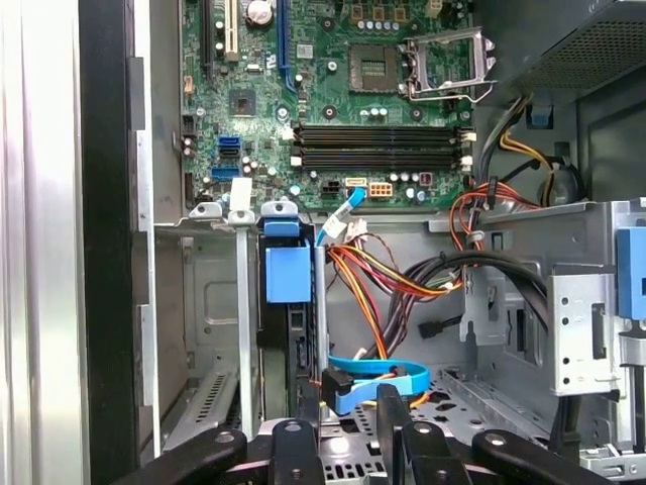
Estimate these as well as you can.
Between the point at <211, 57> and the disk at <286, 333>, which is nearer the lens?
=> The disk at <286, 333>
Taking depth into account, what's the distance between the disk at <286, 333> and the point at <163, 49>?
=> 21.3 cm
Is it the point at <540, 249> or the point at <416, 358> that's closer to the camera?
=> The point at <540, 249>
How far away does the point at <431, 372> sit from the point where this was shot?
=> 35.2 cm
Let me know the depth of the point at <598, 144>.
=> 34.2 cm
